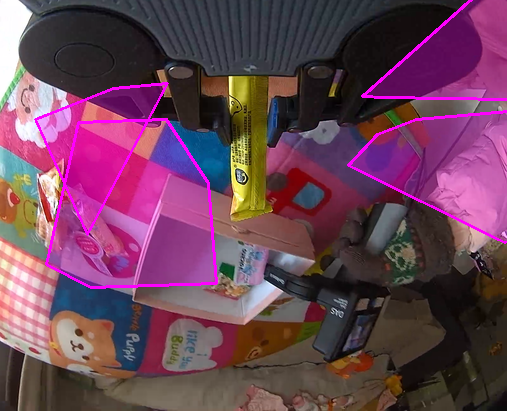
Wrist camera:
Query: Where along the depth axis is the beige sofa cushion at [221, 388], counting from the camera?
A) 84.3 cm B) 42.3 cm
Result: A
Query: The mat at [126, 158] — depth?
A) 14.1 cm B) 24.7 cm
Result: B
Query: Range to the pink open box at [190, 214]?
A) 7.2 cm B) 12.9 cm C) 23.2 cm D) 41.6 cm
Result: C
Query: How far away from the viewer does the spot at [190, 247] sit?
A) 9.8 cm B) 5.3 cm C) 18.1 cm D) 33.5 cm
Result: D
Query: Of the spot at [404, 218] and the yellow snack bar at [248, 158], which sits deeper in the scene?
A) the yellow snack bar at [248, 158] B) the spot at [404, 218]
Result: B
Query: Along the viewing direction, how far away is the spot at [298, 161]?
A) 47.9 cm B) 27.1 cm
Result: B
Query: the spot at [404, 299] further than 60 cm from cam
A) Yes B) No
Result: A
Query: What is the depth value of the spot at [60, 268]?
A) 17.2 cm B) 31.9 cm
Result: B
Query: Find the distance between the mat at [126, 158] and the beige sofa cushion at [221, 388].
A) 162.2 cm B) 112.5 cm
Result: B
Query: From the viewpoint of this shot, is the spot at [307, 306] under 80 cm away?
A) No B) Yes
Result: B
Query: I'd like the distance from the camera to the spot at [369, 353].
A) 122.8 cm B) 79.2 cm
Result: A
